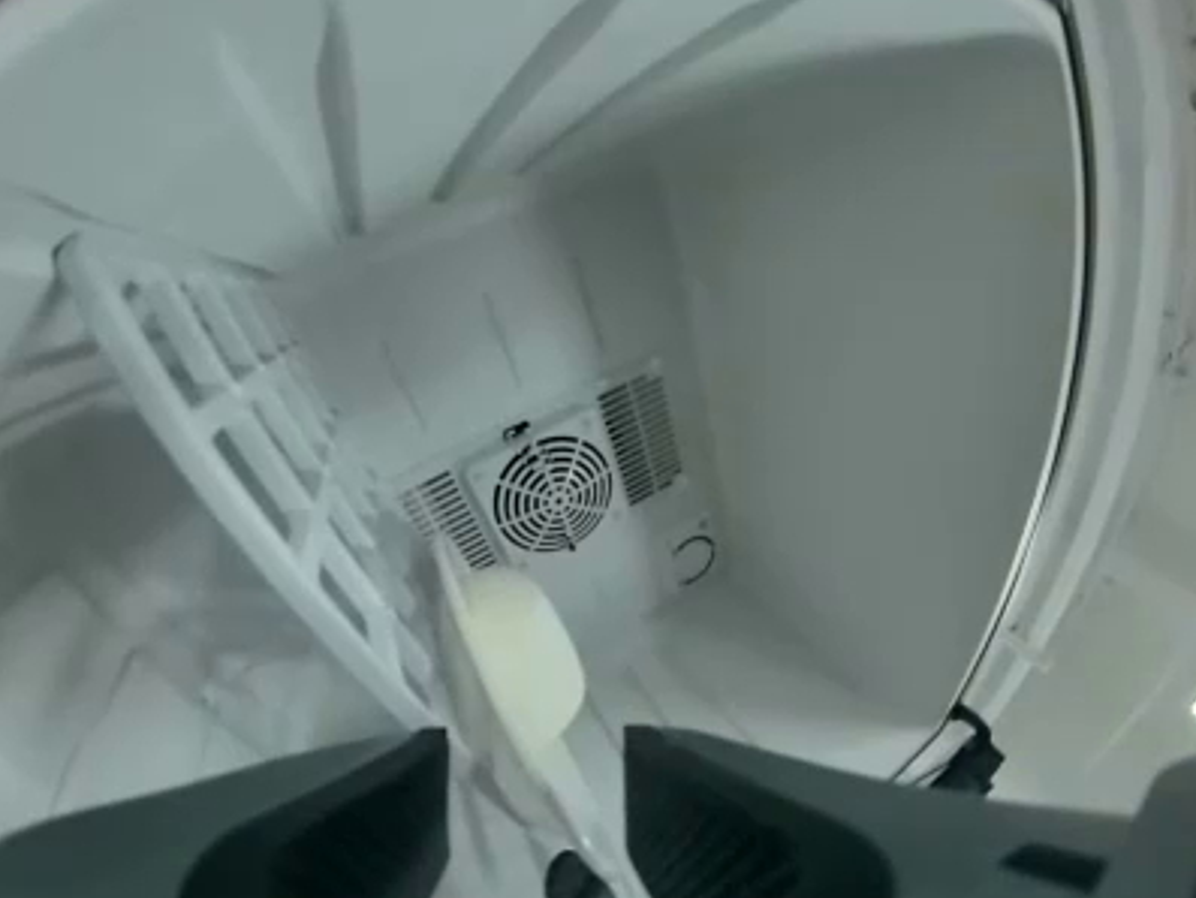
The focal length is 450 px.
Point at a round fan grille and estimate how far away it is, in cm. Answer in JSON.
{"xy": [549, 495], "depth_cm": 28.2}
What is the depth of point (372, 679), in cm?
9.1
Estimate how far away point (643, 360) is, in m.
0.274
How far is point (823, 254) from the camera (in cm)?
17.0
